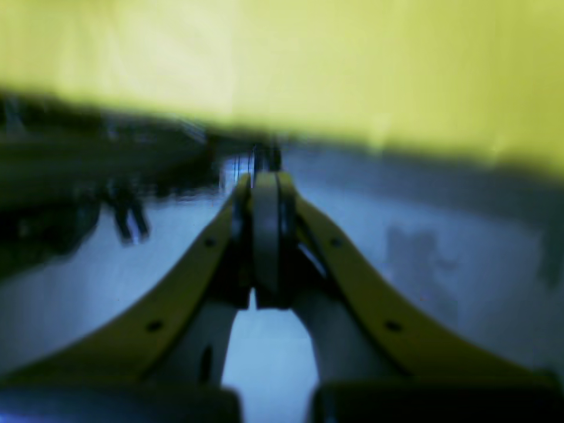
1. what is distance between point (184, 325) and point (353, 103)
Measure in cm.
19.5
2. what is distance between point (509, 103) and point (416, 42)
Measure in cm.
6.8
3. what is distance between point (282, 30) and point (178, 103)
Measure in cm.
8.9
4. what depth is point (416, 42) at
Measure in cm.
20.3
